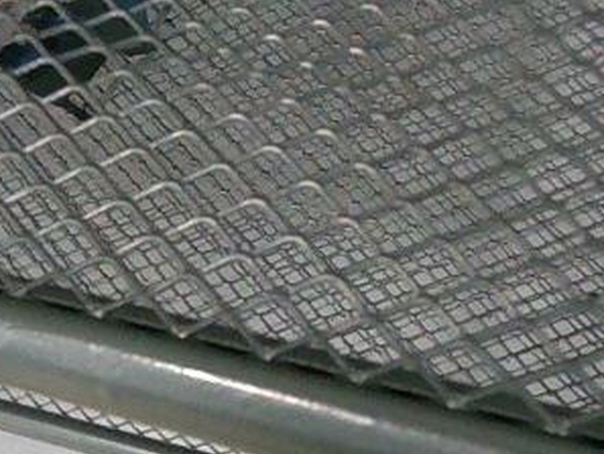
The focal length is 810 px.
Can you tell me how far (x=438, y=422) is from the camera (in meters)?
0.072

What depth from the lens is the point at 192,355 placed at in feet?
0.252

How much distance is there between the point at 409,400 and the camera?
7.4 cm

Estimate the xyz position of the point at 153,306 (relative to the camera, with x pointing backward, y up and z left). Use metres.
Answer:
(-0.082, -0.008, 0.015)

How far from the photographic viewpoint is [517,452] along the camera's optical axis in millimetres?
71

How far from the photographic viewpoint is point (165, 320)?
0.264ft

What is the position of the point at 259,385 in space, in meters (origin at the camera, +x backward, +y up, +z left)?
(-0.075, -0.015, 0.004)

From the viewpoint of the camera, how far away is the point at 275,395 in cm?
7.4

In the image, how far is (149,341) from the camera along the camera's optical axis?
7.8cm

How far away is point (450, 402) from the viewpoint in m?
0.074

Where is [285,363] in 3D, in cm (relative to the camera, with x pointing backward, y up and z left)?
(-7.6, -1.3, 0.1)

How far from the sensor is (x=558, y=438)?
7.2cm
